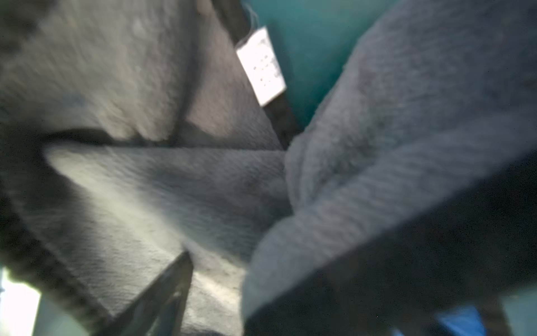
- The grey cloth seen at (129, 69): left or right of the hand?
- left
- Robot, how far forward along the gripper's pointing direction is the grey cloth seen at (129, 69) from your fingertips? (Unit: cm)
- approx. 1.0 cm
- To have my jaws aim straight at the grey cloth seen at (129, 69), which way in my camera view: up or down?
- up
